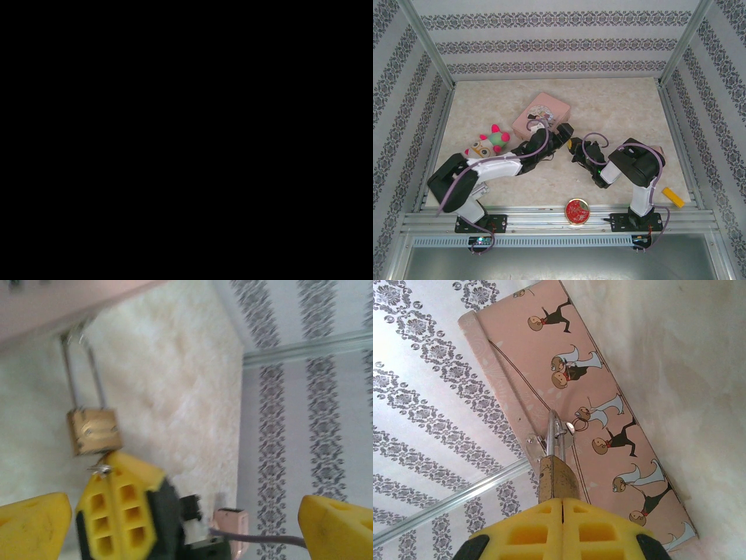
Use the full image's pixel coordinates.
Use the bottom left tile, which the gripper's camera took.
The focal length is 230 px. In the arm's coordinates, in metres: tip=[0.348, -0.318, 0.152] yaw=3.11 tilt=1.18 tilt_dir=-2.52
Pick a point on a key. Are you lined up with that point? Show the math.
Key: pixel (100, 468)
Spot straight below the gripper: (10, 483)
Error right in the picture: about 0.012 m
Error up in the picture: about 0.012 m
Picture right, in the arm's axes = (cos(yaw), sin(yaw)) = (cos(3.11), sin(3.11)) = (-1.000, 0.032)
Picture up, in the arm's axes = (-sin(yaw), cos(yaw)) = (-0.032, -1.000)
Move = error right * picture right + error up * picture up = 0.012 * (-1.000, 0.032) + 0.012 * (-0.032, -1.000) = (-0.012, -0.012) m
Goal = tip + move = (0.348, -0.318) + (-0.012, -0.012) = (0.336, -0.330) m
Distance to move = sqrt((-0.012)^2 + (-0.012)^2) = 0.017 m
Lined up (within 0.02 m)? 0.017 < 0.02, so yes
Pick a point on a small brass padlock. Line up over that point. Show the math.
Small brass padlock: pixel (93, 430)
Spot straight below the gripper: (10, 483)
Error right in the picture: about 0.005 m
Error up in the picture: about 0.034 m
Picture right, in the arm's axes = (cos(yaw), sin(yaw)) = (cos(3.11), sin(3.11)) = (-1.000, 0.032)
Picture up, in the arm's axes = (-sin(yaw), cos(yaw)) = (-0.032, -1.000)
Move = error right * picture right + error up * picture up = 0.005 * (-1.000, 0.032) + 0.034 * (-0.032, -1.000) = (-0.006, -0.034) m
Goal = tip + move = (0.348, -0.318) + (-0.006, -0.034) = (0.342, -0.352) m
Distance to move = sqrt((-0.006)^2 + (-0.034)^2) = 0.035 m
Lined up before the move (within 0.02 m)? 0.035 >= 0.02, so no
